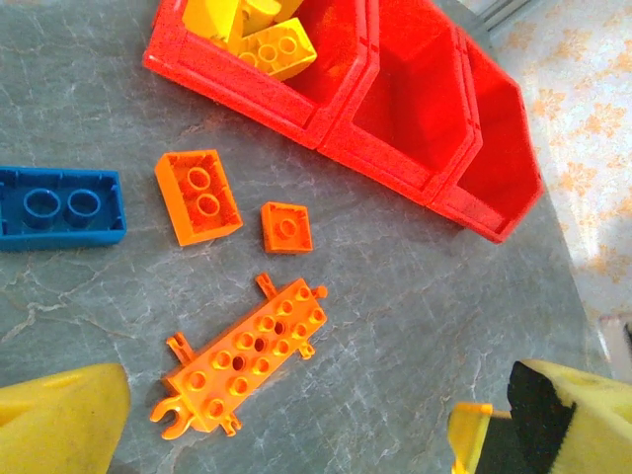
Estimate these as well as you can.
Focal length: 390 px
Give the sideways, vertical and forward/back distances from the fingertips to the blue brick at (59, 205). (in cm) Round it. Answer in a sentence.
The gripper-frame move from the fingertips to the blue brick at (59, 205) is 11 centimetres left, 1 centimetre up and 9 centimetres forward.
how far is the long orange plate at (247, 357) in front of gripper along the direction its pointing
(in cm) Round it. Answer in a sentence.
To be level with the long orange plate, the gripper must still advance 9 centimetres.
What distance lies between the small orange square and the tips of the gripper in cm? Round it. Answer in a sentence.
The small orange square lies roughly 17 centimetres from the fingertips.
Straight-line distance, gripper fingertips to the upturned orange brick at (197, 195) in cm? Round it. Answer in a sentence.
Measured at the fingertips, my distance to the upturned orange brick at (197, 195) is 15 centimetres.
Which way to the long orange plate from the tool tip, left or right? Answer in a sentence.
For alignment with the long orange plate, the direction of travel is left.
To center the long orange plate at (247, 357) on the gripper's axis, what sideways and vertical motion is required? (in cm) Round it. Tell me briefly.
It's 4 centimetres left and 7 centimetres down.
